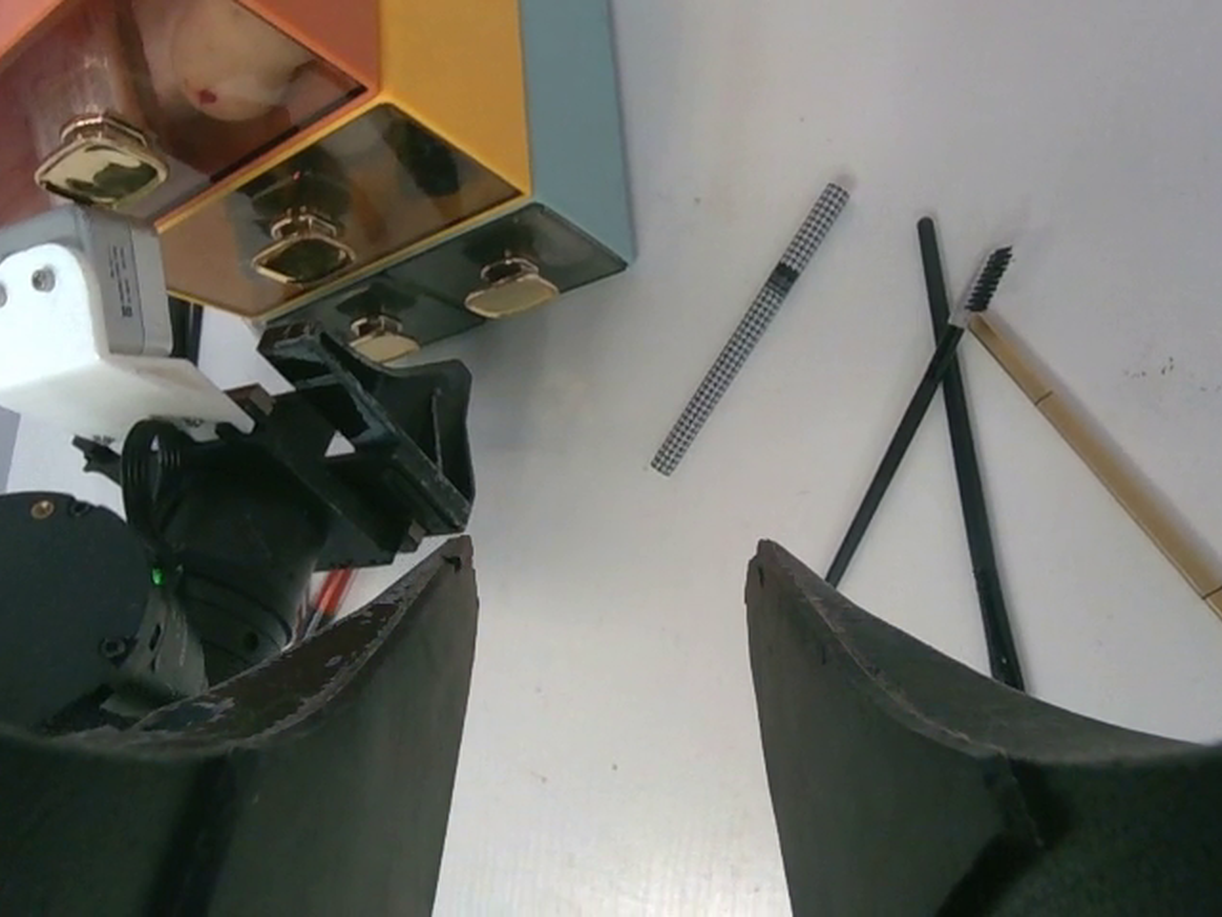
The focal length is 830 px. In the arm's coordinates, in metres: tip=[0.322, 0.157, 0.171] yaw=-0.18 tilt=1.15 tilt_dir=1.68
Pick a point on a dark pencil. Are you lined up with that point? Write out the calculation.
Dark pencil: pixel (969, 482)
Spot straight below the gripper: (870, 577)
Gap right in the picture: about 0.035 m
Gap up in the picture: about 0.031 m
Picture right, in the arm's axes = (cos(yaw), sin(yaw)) = (cos(-0.18), sin(-0.18)) = (0.984, -0.179)
Picture up, in the arm's axes = (-sin(yaw), cos(yaw)) = (0.179, 0.984)
Move = gap right * picture right + gap up * picture up = 0.035 * (0.984, -0.179) + 0.031 * (0.179, 0.984) = (0.040, 0.024) m
New position = tip + move = (0.322, 0.157) + (0.040, 0.024) = (0.362, 0.181) m
Distance to move = sqrt(0.040^2 + 0.024^2) = 0.047 m
Lined up (within 0.02 m)? 0.047 >= 0.02, so no
